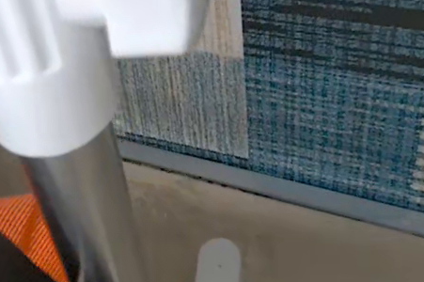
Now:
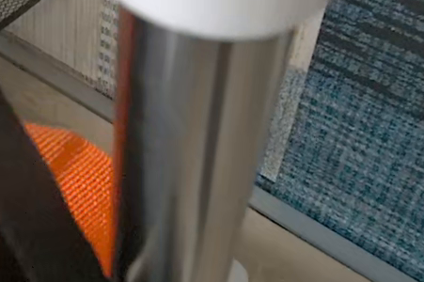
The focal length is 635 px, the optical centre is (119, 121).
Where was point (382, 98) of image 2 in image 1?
[310, 61]
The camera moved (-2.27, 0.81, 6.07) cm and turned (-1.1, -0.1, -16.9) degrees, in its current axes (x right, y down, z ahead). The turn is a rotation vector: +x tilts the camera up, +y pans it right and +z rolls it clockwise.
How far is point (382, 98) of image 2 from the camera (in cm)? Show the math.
Same point in image 1: (310, 61)
Lens distortion: small
Without the rotation = (310, 61) rotated by (1.1, 0.1, 16.9) degrees = (322, 107)
Shift in x = 322 - 382 = -60 px
Pixels from centre = 322 - 119 = 203 px
Depth = (focal length * move right - pixels from centre * move ahead) / shift = (635 * (-2.27) - 203 * 6.07) / (-60) = (-1441.45 - 1232.21) / (-60) = -2673.66 / (-60) = 44.6 cm
